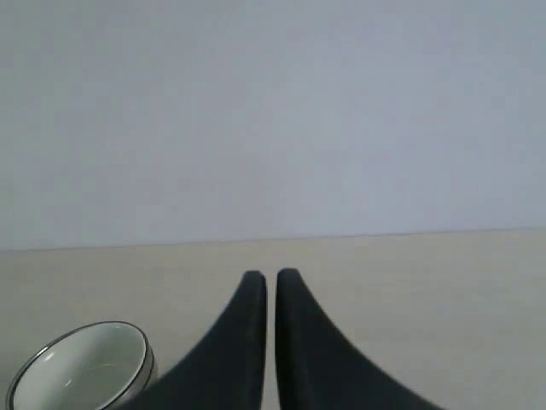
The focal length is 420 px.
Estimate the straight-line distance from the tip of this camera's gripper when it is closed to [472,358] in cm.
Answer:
44.7

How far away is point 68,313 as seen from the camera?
0.66 metres

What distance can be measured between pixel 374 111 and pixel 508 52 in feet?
0.63

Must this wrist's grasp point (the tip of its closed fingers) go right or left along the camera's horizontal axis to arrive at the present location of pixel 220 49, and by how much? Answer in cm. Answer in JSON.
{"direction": "left", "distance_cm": 7.6}

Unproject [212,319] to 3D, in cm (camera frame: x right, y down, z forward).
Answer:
(-8.4, 18.6, 59.9)

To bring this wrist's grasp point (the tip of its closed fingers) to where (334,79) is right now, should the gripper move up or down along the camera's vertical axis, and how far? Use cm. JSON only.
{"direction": "up", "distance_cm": 19.3}

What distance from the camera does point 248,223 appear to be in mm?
764

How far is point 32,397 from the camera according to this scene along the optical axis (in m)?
0.42

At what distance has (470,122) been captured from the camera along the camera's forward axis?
628 millimetres

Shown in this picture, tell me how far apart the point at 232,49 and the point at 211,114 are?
0.11m

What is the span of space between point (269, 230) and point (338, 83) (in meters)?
0.29

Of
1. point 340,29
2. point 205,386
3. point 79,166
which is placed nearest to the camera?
point 205,386

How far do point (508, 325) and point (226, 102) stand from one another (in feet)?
1.61

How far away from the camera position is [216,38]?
61.9cm

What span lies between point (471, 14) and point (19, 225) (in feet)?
2.84

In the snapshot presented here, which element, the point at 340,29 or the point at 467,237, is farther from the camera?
the point at 467,237

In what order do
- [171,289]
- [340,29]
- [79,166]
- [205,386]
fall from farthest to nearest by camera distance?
[79,166], [171,289], [340,29], [205,386]

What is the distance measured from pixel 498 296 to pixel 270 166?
1.247 ft

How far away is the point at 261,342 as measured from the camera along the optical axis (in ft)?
0.26

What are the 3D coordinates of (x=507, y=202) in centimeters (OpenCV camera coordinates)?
(37.6, 2.2, 67.8)

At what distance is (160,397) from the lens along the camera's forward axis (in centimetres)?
6.0

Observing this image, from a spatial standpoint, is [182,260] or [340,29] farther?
[182,260]

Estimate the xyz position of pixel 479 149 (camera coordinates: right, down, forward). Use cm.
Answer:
(31.5, -5.9, 64.5)

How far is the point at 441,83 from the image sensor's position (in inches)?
23.90

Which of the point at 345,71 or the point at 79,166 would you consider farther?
the point at 79,166

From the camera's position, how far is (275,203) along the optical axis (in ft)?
2.42

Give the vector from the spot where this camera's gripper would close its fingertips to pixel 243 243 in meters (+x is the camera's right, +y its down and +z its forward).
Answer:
(-0.053, 0.071, 0.670)
